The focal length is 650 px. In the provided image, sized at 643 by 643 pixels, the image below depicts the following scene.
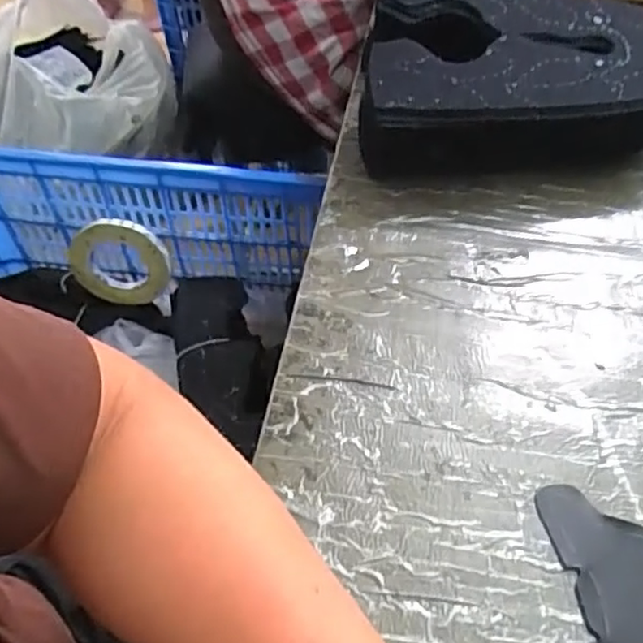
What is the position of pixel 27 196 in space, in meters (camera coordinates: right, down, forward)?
(-0.386, -0.169, 0.910)

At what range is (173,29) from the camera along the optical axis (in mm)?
1419

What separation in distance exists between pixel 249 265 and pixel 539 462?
62.5 centimetres

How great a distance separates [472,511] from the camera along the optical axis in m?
0.392

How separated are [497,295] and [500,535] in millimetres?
183

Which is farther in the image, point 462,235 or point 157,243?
point 157,243

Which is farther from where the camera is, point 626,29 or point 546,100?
point 626,29

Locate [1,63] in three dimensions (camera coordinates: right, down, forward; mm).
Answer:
(-659, -541, 1417)

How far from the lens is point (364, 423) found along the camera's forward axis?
0.428 meters

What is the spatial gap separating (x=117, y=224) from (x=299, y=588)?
2.458ft

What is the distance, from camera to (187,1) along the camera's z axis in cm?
133.2

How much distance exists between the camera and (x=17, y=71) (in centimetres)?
132.8

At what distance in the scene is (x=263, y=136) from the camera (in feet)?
3.568

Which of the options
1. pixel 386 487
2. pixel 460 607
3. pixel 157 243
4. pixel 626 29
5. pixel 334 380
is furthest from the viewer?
pixel 157 243

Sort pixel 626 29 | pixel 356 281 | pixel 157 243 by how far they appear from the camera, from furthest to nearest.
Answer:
1. pixel 157 243
2. pixel 626 29
3. pixel 356 281

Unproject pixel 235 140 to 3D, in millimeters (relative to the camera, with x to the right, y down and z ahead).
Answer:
(-142, -311, 1120)

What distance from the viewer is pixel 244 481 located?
0.296m

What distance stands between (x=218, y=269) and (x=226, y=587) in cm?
73.3

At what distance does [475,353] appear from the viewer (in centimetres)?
45.7

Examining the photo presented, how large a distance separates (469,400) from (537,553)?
0.345 feet

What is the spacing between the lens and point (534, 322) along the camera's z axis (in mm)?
473

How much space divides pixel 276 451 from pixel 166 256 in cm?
60.5

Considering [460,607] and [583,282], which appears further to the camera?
[583,282]
